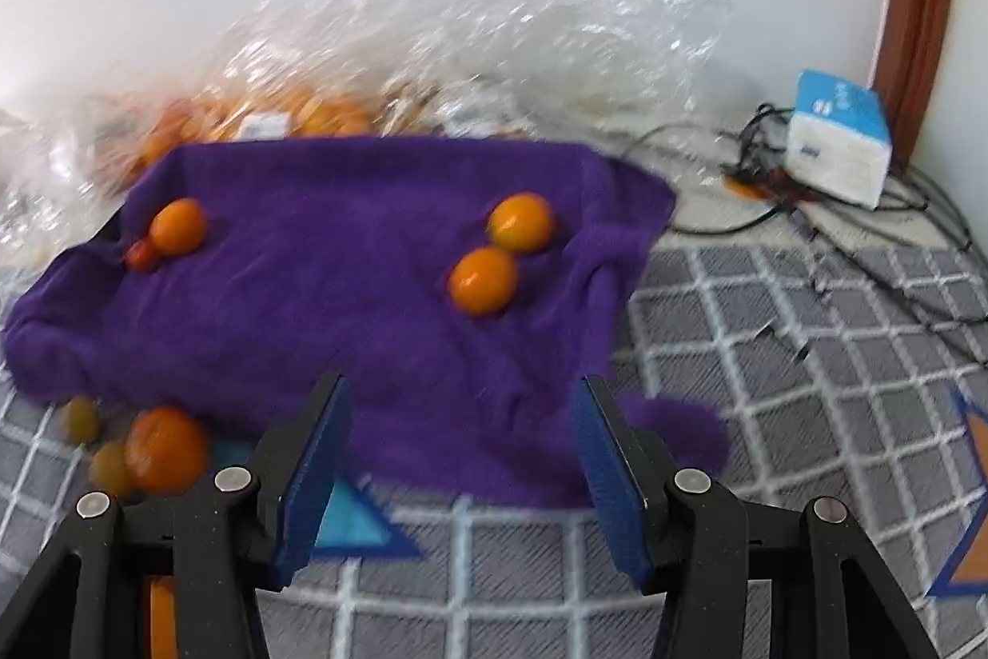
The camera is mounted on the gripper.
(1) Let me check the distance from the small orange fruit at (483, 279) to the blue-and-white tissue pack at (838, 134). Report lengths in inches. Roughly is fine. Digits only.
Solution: 12
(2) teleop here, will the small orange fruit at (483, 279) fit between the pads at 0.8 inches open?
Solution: no
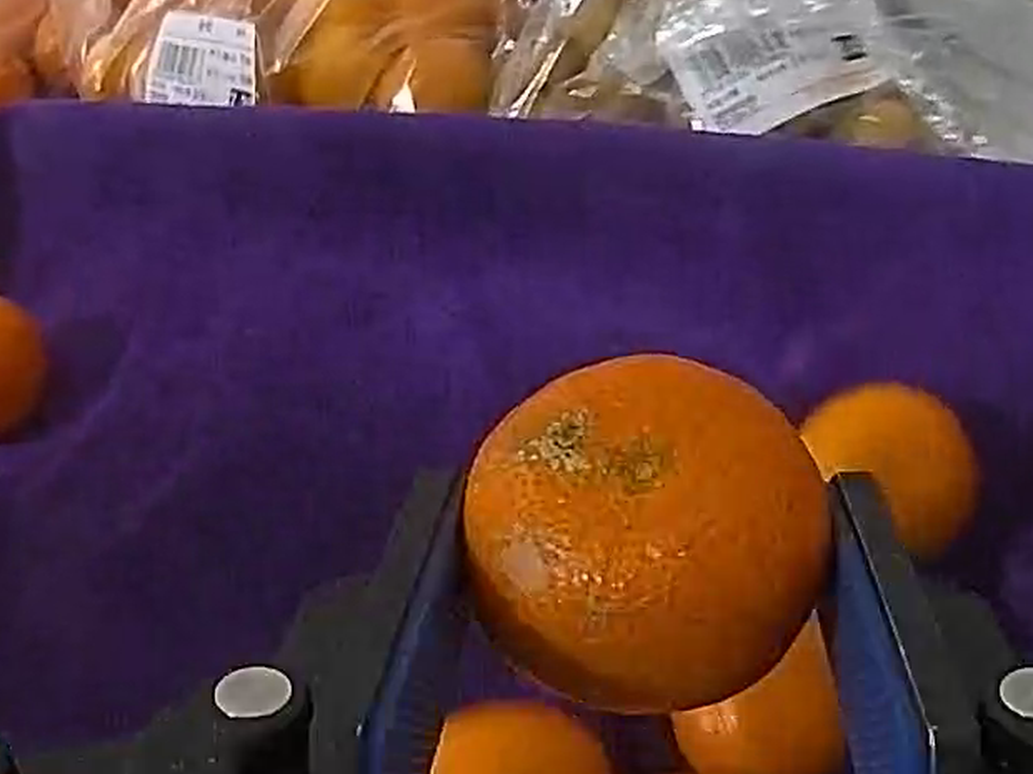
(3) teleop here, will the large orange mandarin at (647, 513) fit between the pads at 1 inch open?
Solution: no
